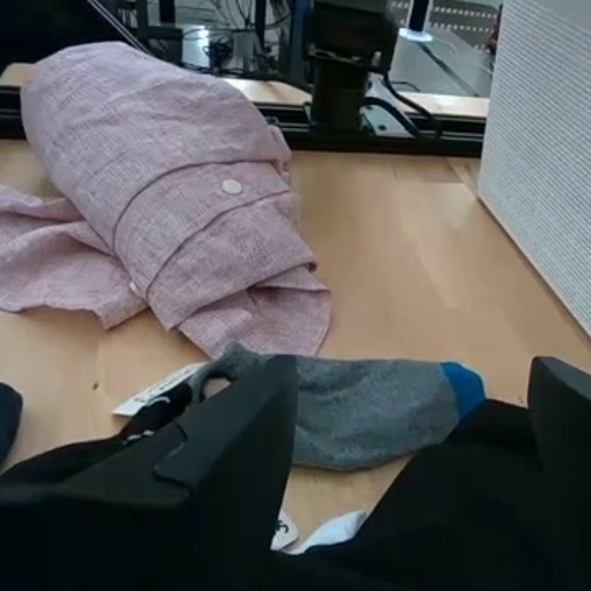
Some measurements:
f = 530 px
Q1. Compute the x-y correction (gripper frame, no approach) needed to point the gripper at the grey sock. Give it in centimetres.
A1. 0.5 cm left / 11.1 cm down

Q2. From where this photo was taken, how far away is the grey sock (centimetres)?
A2. 30.8 cm

